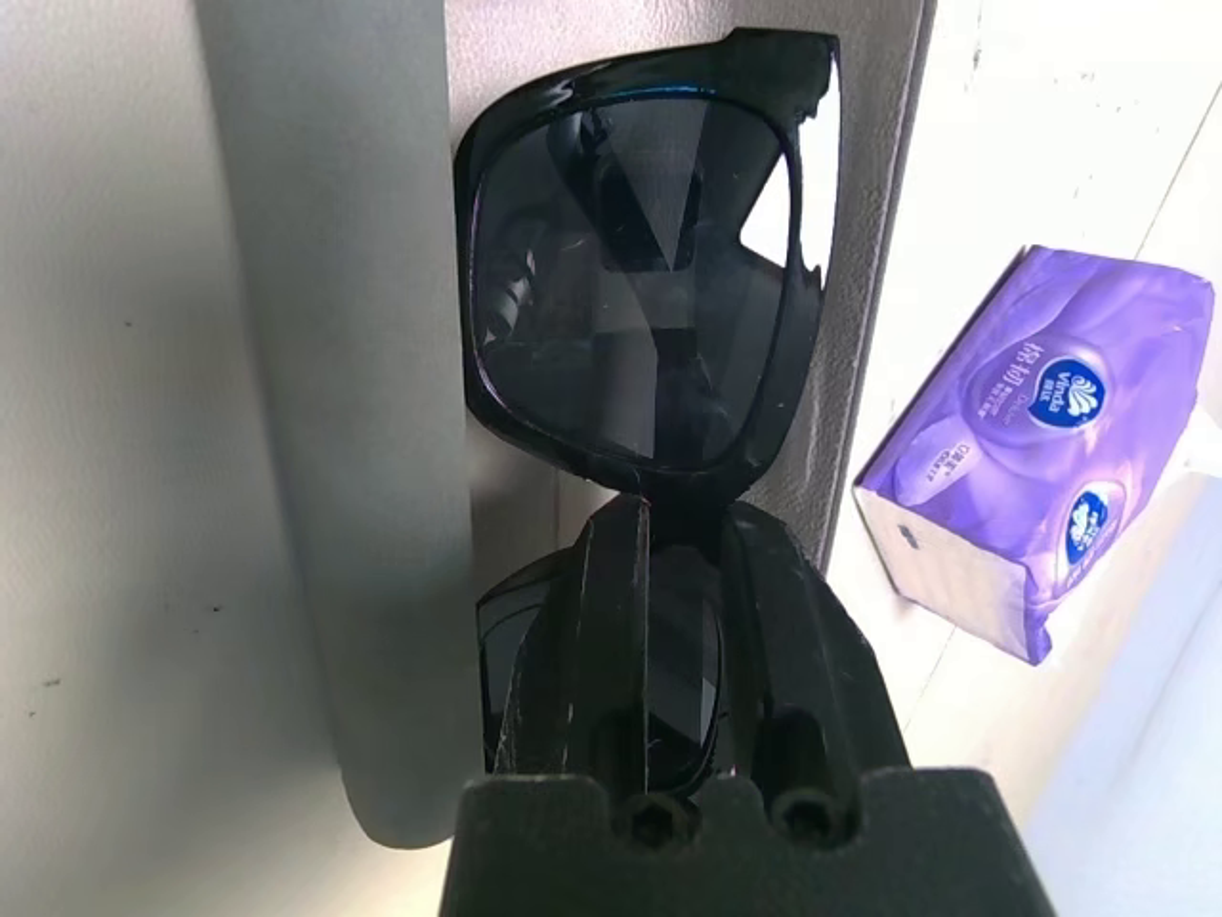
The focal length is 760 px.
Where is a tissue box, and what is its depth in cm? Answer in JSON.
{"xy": [1028, 453], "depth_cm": 23.4}
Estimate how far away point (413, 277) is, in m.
0.097
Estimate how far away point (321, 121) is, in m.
0.087
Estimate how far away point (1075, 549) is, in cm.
23.0
